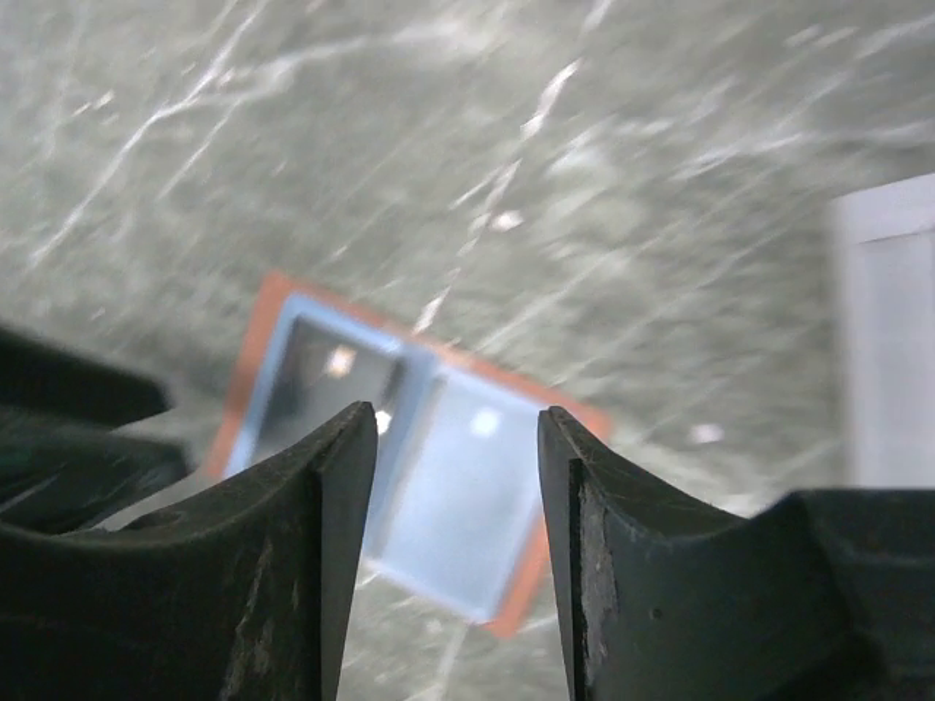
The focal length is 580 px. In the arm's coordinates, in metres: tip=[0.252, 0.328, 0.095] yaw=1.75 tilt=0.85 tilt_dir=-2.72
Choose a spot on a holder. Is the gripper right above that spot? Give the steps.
Holder: pixel (455, 511)
Spot straight below the gripper: (526, 376)
Offset right in the picture ≈ -0.026 m
Offset up in the picture ≈ -0.054 m
Picture right, in the arm's axes = (cos(yaw), sin(yaw)) = (cos(1.75), sin(1.75)) = (-0.178, 0.984)
Picture up, in the arm's axes = (-sin(yaw), cos(yaw)) = (-0.984, -0.178)
Move = offset right · picture right + offset up · picture up = -0.026 · (-0.178, 0.984) + (-0.054) · (-0.984, -0.178) = (0.058, -0.016) m
Target = tip + move = (0.252, 0.328) + (0.058, -0.016) = (0.310, 0.312) m
Length of the move = √(0.058² + (-0.016)²) = 0.060 m
Lined up (within 0.02 m)? 0.060 ≥ 0.02, so no
